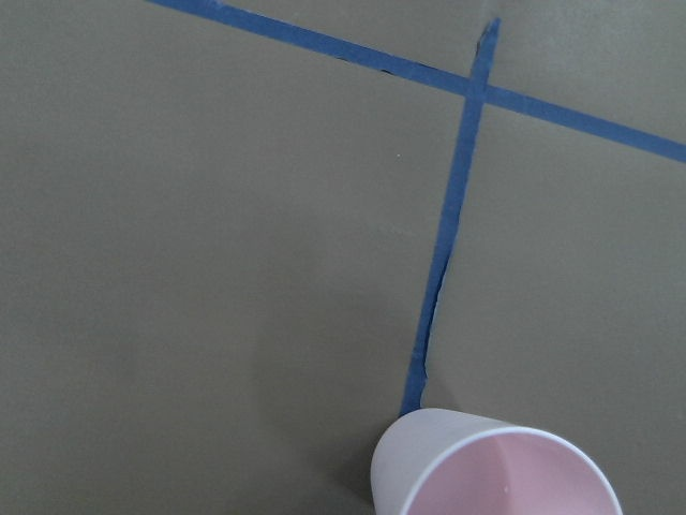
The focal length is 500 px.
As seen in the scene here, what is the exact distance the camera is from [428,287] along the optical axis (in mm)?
244

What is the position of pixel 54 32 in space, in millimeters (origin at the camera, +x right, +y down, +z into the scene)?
(-134, -105, 229)

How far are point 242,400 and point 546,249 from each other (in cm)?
16.7

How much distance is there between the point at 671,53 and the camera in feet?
0.903

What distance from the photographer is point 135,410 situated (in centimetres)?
22.0

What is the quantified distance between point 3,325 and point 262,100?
6.03 inches

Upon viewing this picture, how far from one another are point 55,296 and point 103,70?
0.106 m

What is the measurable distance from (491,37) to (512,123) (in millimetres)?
47

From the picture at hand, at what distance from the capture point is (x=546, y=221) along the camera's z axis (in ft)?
0.838

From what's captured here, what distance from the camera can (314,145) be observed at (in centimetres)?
24.2

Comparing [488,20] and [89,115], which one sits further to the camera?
[488,20]

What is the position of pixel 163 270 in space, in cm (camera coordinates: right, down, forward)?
(-8.2, 0.5, 22.7)

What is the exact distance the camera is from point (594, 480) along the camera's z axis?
170 millimetres

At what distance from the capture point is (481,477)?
0.767 ft

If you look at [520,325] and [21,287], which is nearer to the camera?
[21,287]

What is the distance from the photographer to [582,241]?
257mm

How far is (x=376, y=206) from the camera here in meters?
0.243

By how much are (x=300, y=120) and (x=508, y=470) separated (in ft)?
0.630

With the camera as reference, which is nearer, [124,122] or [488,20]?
[124,122]

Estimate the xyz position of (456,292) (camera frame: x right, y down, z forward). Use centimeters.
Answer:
(5.5, 1.6, 24.5)

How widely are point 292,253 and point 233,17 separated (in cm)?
11.8
